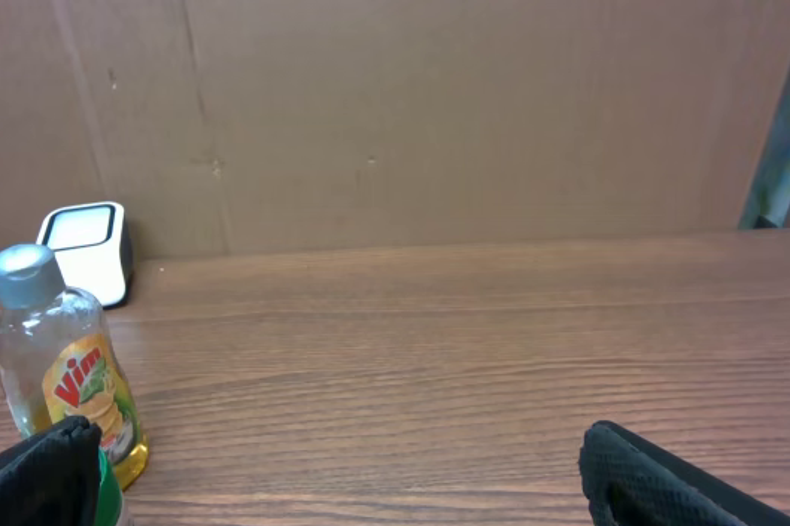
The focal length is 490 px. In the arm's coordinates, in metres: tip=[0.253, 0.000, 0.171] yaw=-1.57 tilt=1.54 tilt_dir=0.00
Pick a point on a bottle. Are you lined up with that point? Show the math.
Bottle: pixel (61, 373)
Going straight down, the gripper lands: below the picture
Offset right in the picture ≈ -0.164 m
Offset up in the picture ≈ 0.139 m
Picture right, in the arm's axes = (cos(yaw), sin(yaw)) = (cos(-1.57), sin(-1.57)) = (0.001, -1.000)
Picture up, in the arm's axes = (-sin(yaw), cos(yaw)) = (1.000, 0.001)
Move = offset right × picture right + offset up × picture up = -0.164 × (0.001, -1.000) + 0.139 × (1.000, 0.001) = (0.139, 0.164) m
New position = tip + move = (0.253, 0.000) + (0.139, 0.164) = (0.392, 0.164) m
Length of the move = √(0.139² + 0.164²) = 0.215 m
Lined up (within 0.02 m)? 0.215 ≥ 0.02, so no
